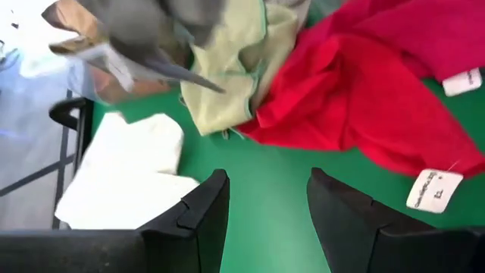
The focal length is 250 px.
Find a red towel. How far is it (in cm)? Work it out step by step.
Location: (349, 99)
Edges: (361, 149), (383, 44)
Size in the image = √((383 − 361)² + (149 − 44)²) = 107 px
Physical size ≈ 12.7 cm
Distance = focal length × physical size / size in the image = 250 × 12.7 / 107 = 29.7 cm
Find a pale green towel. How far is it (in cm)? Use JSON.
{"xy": [239, 61], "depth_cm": 36.5}
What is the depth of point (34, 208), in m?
1.75
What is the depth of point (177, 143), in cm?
38.2
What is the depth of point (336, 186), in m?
0.09
